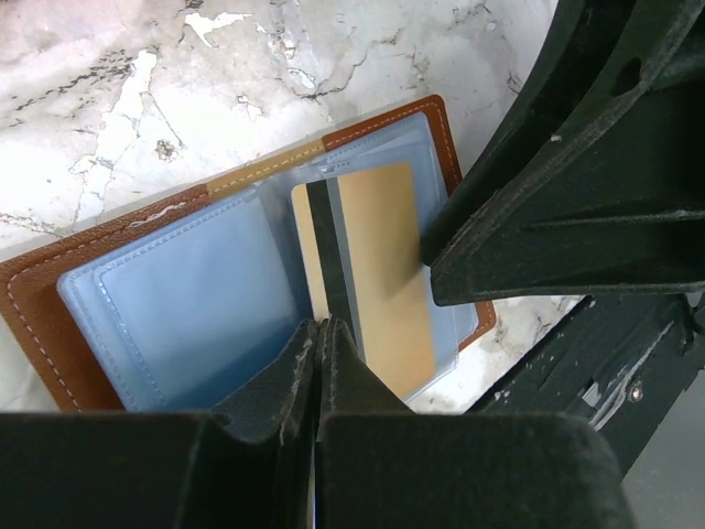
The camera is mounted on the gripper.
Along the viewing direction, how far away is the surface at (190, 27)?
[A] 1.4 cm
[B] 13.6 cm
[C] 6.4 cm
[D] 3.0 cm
B
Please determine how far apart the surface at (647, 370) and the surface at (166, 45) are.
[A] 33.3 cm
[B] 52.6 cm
A
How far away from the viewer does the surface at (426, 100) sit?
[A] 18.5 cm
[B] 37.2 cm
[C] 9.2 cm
A
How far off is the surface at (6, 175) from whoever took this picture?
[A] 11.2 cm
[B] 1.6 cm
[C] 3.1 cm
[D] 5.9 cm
A
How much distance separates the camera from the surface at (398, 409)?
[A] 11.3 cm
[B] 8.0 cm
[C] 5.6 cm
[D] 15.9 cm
B
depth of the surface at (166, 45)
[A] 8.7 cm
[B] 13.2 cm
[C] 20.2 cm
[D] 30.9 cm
B
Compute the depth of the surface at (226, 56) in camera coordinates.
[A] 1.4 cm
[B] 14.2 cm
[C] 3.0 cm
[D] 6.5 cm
B
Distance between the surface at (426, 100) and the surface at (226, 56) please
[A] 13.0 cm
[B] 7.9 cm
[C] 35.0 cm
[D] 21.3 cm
B
